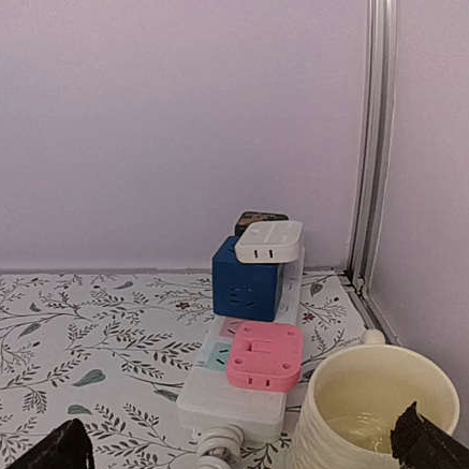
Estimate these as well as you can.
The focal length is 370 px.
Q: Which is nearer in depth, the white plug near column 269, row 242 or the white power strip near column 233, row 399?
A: Looks like the white power strip.
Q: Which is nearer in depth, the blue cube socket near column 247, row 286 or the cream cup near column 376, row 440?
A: Looks like the cream cup.
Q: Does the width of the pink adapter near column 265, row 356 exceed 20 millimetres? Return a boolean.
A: True
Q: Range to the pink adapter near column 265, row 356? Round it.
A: Maybe 27 centimetres.
